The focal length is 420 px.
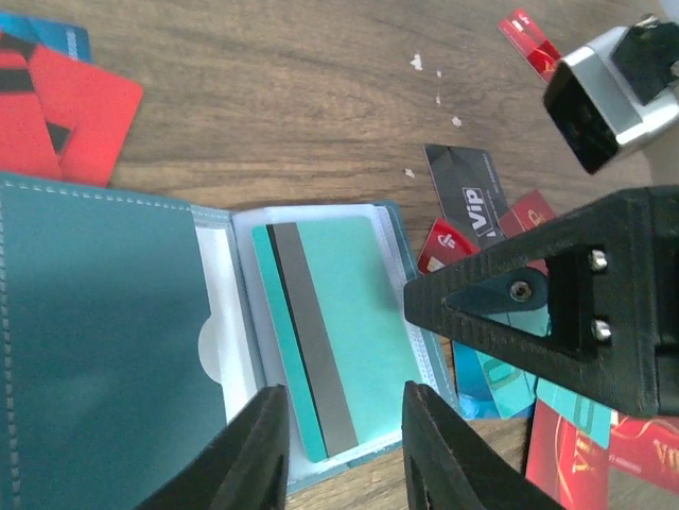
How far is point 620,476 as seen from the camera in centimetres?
21.6

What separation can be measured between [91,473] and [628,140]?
0.198 metres

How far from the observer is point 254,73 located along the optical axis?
0.197 m

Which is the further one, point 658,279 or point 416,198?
point 416,198

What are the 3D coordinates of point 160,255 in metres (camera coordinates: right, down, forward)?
(-0.060, -0.001, 0.135)

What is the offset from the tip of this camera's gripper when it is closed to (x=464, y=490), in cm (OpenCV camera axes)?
(1.6, -0.2, -3.8)

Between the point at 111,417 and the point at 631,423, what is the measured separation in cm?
26.2

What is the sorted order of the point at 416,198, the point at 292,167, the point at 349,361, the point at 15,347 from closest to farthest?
the point at 15,347
the point at 349,361
the point at 292,167
the point at 416,198

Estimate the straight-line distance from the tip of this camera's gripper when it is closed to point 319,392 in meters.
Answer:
0.050

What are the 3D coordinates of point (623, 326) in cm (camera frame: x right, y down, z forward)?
(8.0, 1.9, 11.8)

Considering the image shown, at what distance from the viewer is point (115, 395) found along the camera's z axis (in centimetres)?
11.5

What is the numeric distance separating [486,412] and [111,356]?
155 mm

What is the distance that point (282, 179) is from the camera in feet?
0.602

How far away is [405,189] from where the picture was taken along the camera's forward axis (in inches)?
8.51

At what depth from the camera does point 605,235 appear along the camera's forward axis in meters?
0.121

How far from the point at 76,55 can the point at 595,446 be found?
29.7 centimetres

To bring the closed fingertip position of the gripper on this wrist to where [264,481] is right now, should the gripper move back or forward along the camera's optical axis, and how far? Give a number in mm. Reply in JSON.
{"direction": "back", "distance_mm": 18}

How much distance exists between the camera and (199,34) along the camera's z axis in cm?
19.0

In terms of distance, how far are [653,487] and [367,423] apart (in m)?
0.189

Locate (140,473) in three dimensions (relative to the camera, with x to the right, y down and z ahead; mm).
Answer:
(-56, 59, 113)

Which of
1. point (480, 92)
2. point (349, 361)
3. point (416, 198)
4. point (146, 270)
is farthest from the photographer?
point (480, 92)

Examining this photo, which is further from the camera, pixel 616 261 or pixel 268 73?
pixel 268 73

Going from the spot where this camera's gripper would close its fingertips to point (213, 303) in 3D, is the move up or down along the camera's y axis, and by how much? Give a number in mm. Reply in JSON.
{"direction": "up", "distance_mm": 19}

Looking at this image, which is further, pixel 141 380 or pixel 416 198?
pixel 416 198

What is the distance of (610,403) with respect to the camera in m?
0.118

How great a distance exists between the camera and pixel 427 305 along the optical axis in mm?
152

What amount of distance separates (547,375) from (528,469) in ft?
0.288
